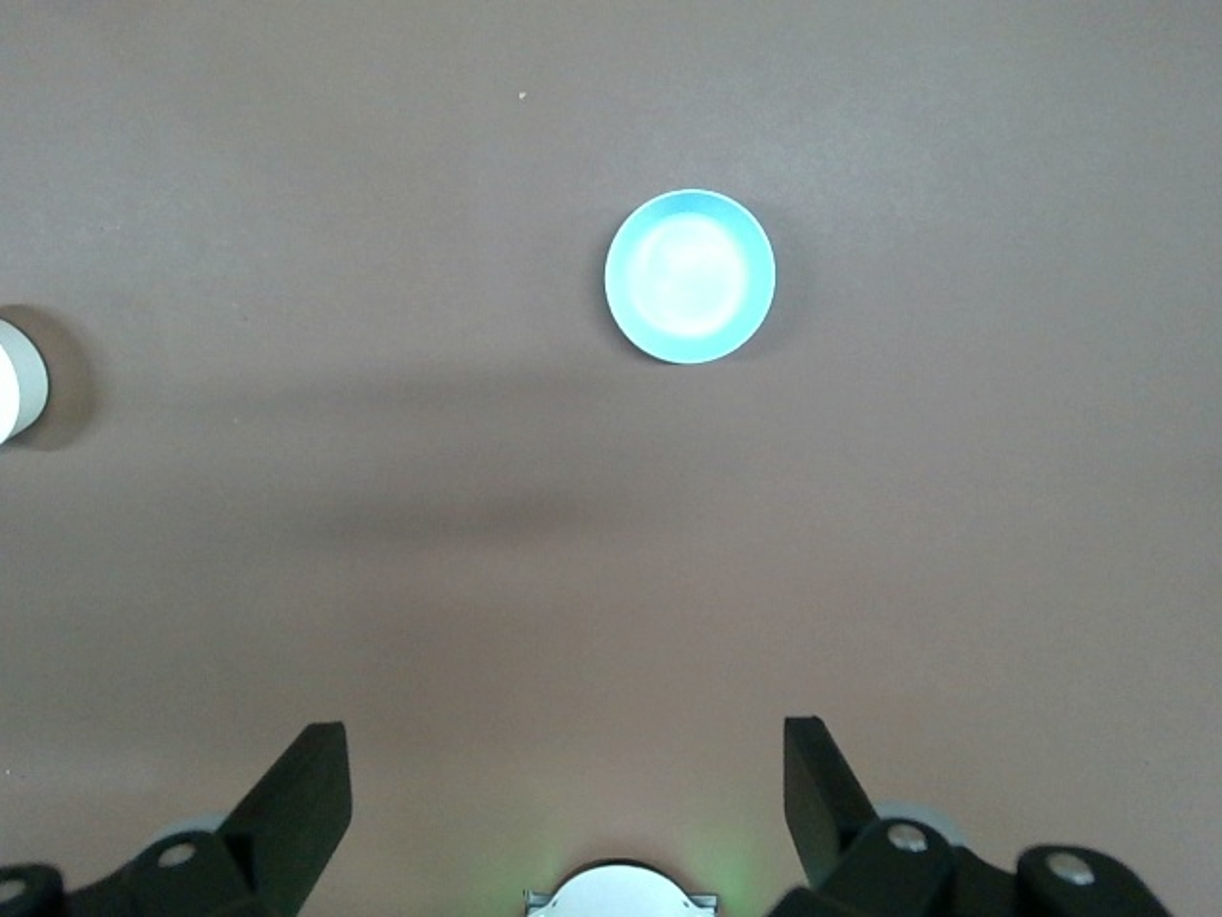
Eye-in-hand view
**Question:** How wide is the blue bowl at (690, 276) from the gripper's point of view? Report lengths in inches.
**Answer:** 5.0 inches

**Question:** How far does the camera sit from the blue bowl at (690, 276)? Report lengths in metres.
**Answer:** 0.557 metres

